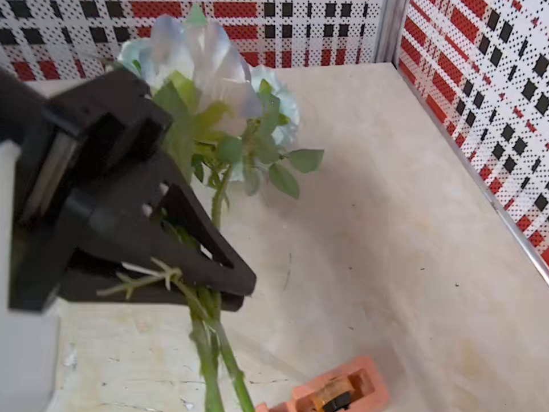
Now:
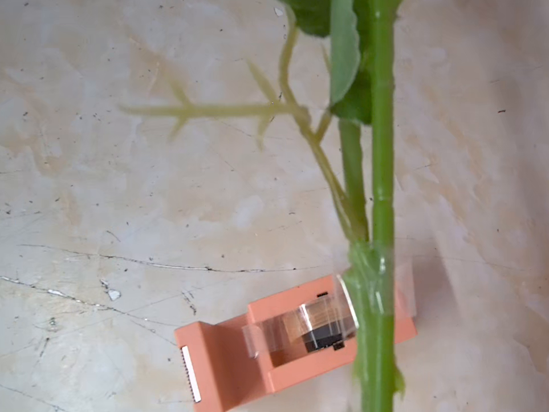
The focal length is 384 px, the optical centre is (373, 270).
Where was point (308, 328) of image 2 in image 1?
[327, 399]
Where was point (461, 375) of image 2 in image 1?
out of view
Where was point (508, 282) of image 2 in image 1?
[442, 370]
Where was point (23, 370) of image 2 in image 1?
out of view
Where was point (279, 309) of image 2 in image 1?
[309, 390]
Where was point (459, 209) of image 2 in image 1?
[405, 328]
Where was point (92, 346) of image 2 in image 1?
out of view
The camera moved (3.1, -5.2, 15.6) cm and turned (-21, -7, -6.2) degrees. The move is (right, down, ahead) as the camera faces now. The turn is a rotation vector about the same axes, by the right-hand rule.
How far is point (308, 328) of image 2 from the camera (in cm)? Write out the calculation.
Same point in image 1: (327, 399)
Lens distortion: small, but non-square pixels can throw off triangulation
Depth ≈ 19.4 cm
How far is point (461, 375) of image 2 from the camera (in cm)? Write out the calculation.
Same point in image 1: out of view, so can't triangulate
Depth ≈ 26.0 cm
